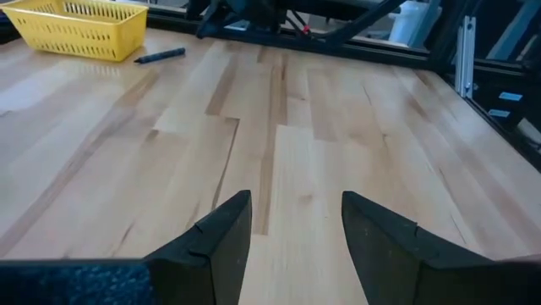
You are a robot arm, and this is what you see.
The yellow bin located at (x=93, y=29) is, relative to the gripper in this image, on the left.
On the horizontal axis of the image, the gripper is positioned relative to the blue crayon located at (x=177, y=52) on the right.
